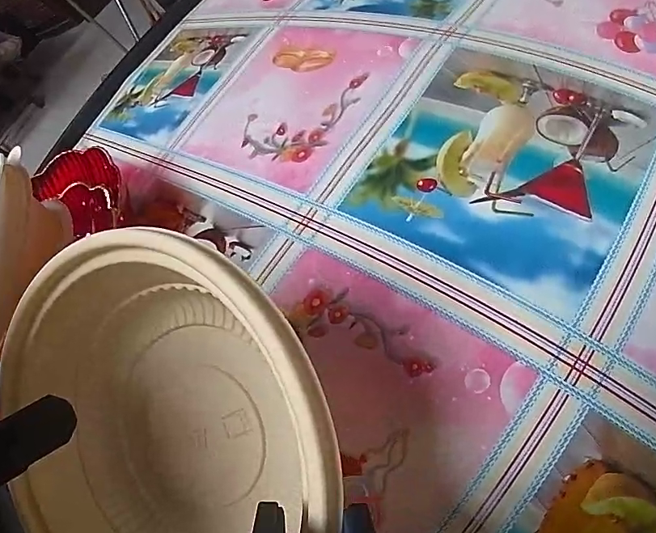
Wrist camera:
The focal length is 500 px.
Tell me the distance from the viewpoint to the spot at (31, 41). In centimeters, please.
About 342.1 cm.
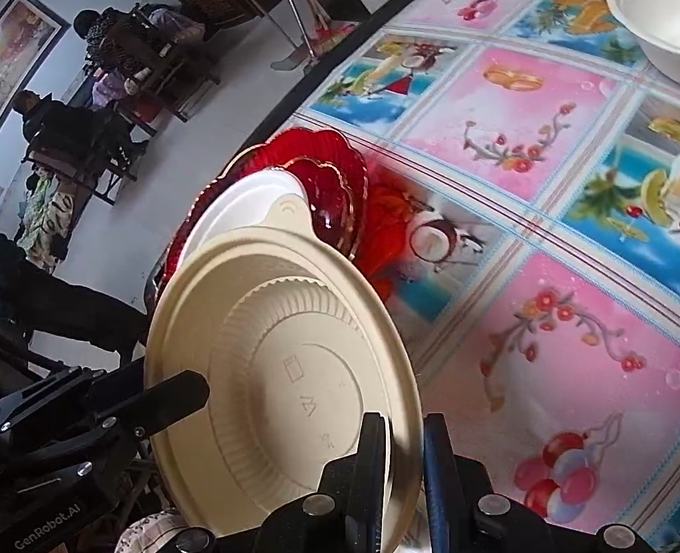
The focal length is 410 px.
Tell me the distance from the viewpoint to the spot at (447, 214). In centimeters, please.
About 25.2 cm.
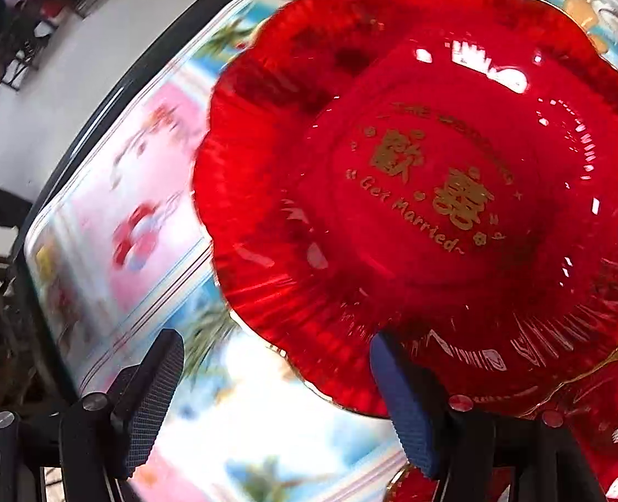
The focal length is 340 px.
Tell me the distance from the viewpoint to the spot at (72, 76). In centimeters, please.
About 163.9 cm.
